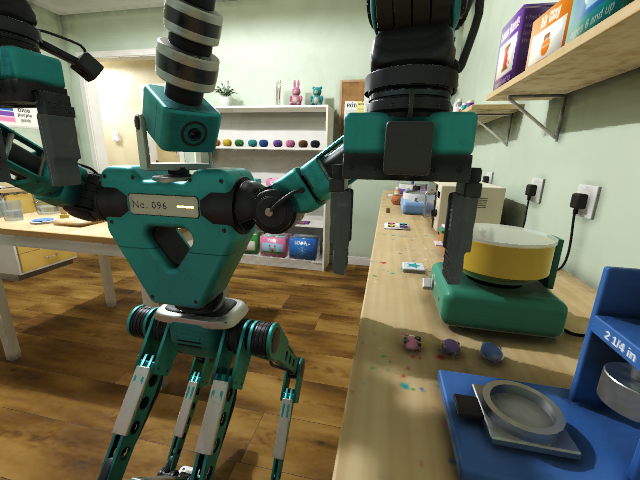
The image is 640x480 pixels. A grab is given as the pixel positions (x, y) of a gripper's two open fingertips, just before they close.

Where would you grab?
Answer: [[395, 342], [427, 348]]

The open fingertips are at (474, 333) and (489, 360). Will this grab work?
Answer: No

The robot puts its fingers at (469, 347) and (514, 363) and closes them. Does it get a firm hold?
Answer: Yes

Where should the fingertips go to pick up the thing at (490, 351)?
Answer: [[472, 350], [510, 362]]

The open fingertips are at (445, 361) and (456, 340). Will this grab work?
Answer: Yes

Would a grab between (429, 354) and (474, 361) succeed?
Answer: No

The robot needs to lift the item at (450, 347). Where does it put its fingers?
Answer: [[428, 348], [472, 355]]

